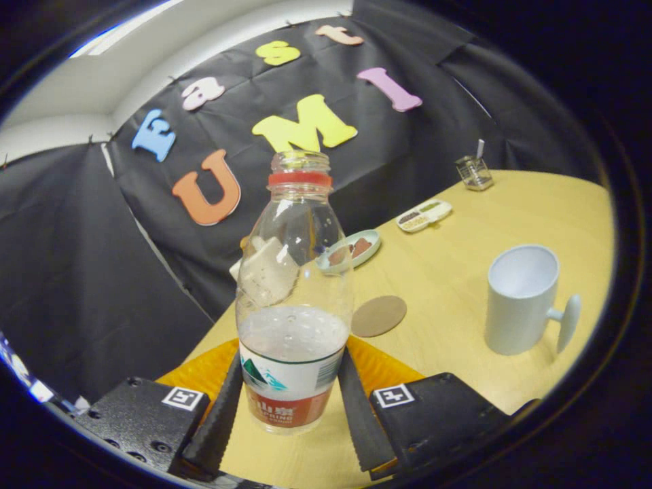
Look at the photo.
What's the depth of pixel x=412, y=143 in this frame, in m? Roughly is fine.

about 0.76 meters

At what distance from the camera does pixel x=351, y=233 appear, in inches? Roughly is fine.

about 33 inches

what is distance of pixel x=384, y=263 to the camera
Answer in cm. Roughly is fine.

about 50 centimeters

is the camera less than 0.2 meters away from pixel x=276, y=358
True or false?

true

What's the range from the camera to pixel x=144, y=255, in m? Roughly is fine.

about 0.75 meters

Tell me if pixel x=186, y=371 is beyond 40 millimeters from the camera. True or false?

true

